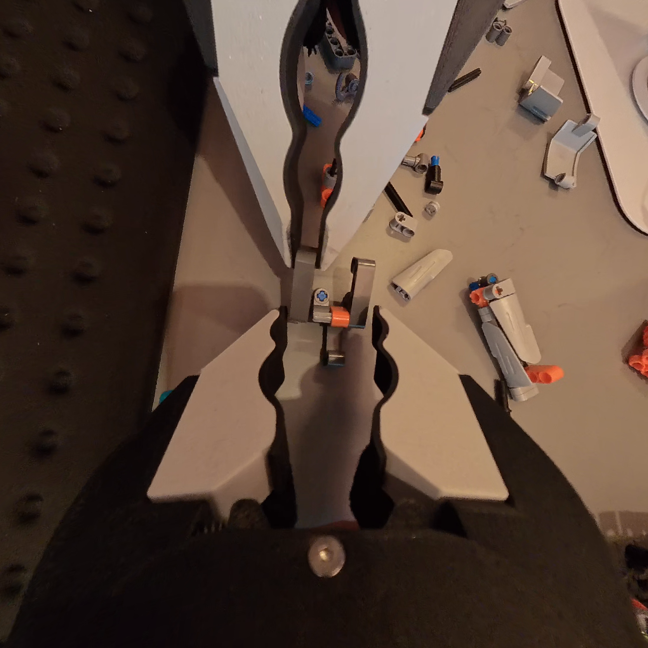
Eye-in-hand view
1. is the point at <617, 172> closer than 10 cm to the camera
Nope.
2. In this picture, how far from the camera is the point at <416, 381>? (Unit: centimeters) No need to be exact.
9
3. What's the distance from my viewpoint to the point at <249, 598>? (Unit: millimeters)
43
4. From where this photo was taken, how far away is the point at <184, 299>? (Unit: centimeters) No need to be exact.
15
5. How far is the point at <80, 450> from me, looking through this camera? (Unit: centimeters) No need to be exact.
11
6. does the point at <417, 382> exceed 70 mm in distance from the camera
Yep.
